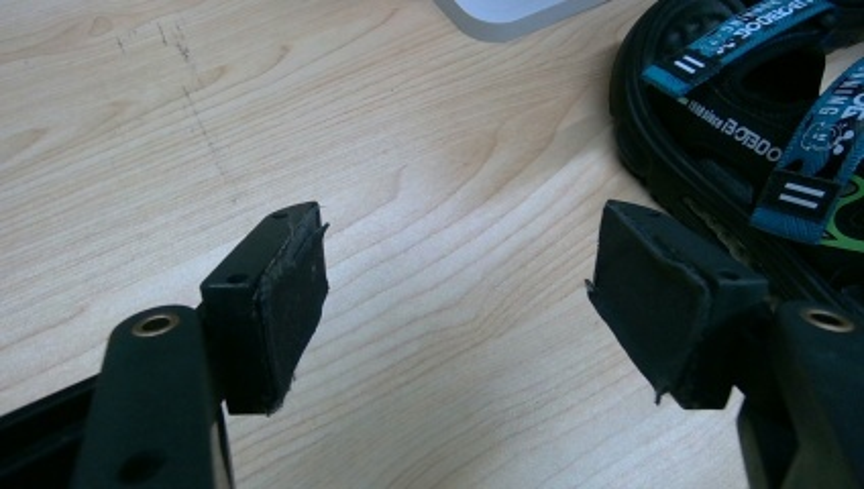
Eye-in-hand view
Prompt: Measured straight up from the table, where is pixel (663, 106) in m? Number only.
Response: 0.031

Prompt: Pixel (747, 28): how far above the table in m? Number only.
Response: 0.057

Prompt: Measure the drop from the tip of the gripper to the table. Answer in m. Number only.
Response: 0.071

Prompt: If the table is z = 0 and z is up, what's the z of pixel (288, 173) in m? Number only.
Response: 0.000

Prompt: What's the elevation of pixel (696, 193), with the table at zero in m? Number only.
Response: 0.021

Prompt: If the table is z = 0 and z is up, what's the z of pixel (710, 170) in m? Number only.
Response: 0.028

